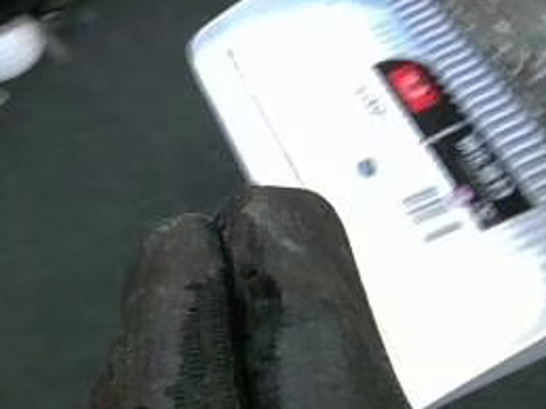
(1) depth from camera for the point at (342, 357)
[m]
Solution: about 0.070 metres
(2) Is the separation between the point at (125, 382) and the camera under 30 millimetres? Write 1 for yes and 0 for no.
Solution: 0
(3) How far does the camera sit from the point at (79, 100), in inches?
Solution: about 34.2 inches
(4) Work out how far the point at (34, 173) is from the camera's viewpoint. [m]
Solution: about 0.818 metres
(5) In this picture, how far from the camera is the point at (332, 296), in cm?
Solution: about 7.5 centimetres
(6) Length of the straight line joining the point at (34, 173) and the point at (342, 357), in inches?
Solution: about 30.9 inches
